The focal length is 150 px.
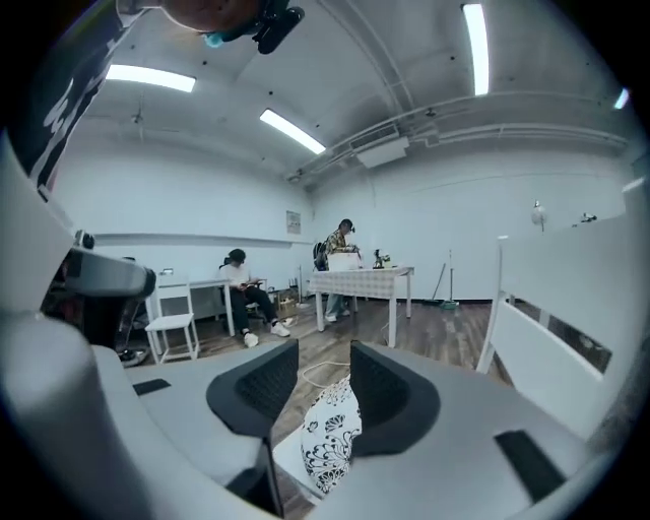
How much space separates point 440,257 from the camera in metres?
2.335

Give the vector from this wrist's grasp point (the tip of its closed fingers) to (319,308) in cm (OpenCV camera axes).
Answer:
(-5.6, 49.9, 174.8)

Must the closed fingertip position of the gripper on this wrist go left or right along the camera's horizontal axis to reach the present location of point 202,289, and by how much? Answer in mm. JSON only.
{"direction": "left", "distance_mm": 2031}

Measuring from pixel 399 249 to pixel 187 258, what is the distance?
12.418 feet

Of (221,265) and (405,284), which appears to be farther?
(405,284)

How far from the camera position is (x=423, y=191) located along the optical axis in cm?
243.3

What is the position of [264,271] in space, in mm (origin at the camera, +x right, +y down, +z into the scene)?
(-1269, 166, 3112)

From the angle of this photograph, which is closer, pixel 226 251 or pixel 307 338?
pixel 307 338

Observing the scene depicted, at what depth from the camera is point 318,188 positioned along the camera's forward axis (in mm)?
3996

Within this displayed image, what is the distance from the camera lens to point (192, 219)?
198.1cm

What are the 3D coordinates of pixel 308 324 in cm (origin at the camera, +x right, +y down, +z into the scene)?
(-23.4, 87.7, 211.6)

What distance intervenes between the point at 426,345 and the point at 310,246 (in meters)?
3.468

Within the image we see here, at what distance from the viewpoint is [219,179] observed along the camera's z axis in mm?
2271

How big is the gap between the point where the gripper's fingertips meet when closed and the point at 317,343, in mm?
1645

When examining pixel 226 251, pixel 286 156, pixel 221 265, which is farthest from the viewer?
pixel 286 156

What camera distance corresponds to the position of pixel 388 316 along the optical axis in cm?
216.8

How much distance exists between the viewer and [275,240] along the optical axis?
325.9 cm

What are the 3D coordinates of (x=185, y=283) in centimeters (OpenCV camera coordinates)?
(-143.3, 20.6, 124.8)

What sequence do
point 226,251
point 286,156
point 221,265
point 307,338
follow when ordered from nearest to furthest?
1. point 307,338
2. point 221,265
3. point 226,251
4. point 286,156

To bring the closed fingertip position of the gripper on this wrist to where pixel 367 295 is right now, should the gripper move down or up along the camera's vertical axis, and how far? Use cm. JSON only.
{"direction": "down", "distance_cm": 24.1}

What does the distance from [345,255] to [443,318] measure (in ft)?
5.313

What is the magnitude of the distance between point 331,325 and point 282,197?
2979 millimetres

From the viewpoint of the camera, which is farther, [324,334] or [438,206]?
[438,206]

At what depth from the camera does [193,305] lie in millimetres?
2007

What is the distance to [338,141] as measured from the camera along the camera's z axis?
2714mm

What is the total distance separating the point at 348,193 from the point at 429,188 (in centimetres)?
176.6

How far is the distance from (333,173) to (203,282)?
3714 millimetres
